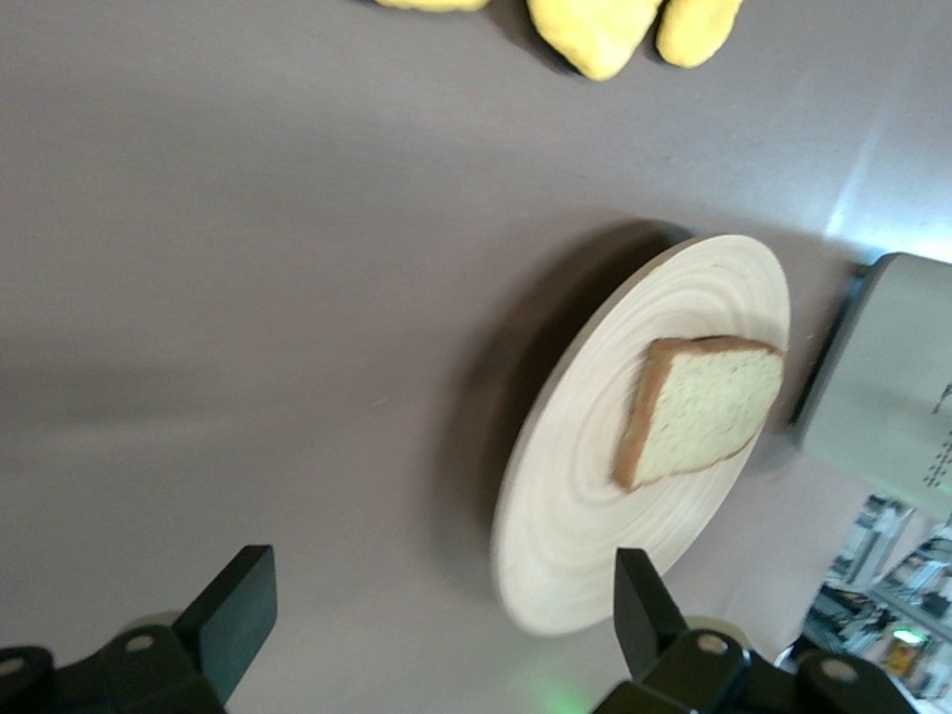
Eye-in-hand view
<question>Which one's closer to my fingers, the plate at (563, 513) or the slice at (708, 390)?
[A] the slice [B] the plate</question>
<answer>B</answer>
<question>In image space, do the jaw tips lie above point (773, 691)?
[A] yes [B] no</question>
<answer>A</answer>
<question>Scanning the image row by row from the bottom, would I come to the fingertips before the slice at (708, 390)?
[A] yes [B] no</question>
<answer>A</answer>
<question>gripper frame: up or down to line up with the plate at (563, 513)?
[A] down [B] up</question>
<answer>A</answer>
